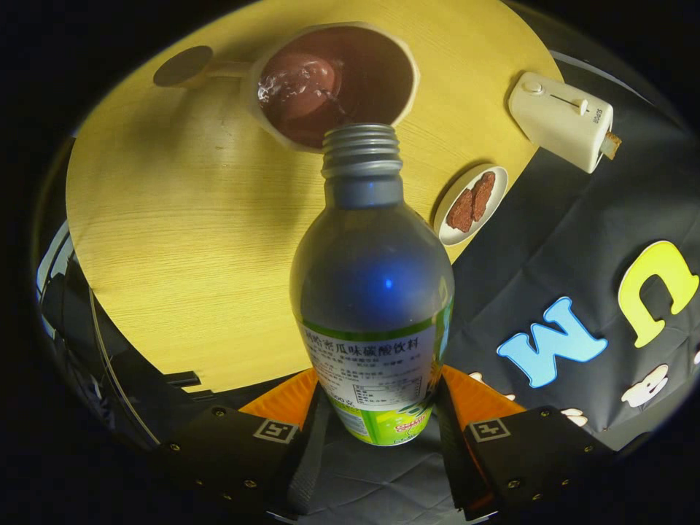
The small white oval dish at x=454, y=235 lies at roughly 467 millimetres from the camera.
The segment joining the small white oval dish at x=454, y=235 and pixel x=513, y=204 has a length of 278 millimetres.
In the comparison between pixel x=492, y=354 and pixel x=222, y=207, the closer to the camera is pixel x=222, y=207.
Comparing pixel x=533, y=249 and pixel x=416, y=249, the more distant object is pixel x=533, y=249.
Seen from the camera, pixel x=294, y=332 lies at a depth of 458 millimetres.
